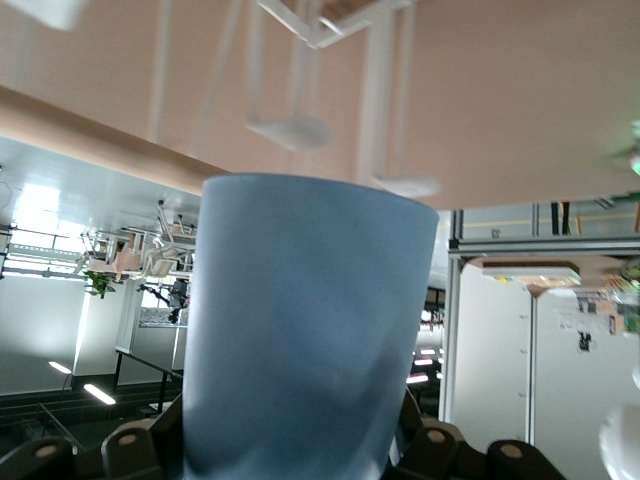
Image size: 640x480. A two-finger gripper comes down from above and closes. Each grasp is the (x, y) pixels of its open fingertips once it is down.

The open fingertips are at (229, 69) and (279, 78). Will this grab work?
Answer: Yes

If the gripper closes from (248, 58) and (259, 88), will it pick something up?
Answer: No

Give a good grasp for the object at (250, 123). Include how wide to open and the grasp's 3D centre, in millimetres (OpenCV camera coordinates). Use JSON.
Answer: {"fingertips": [[235, 80], [274, 87]], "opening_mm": 38, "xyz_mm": [-68, -159, 382]}

